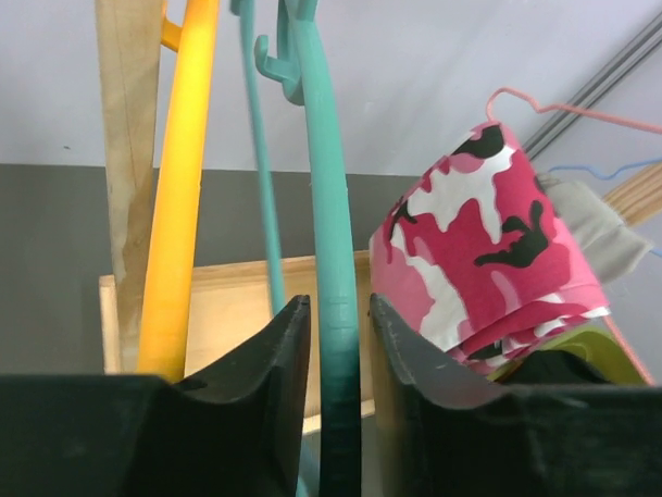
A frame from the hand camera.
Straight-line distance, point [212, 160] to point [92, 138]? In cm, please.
About 17.4 centimeters.

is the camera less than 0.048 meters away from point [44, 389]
Yep.

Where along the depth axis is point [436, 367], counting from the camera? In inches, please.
About 3.2 inches.

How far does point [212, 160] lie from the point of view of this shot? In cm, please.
About 69.9 centimeters.

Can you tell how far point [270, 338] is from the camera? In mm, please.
About 101 millimeters.

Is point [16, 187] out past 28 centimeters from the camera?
Yep.

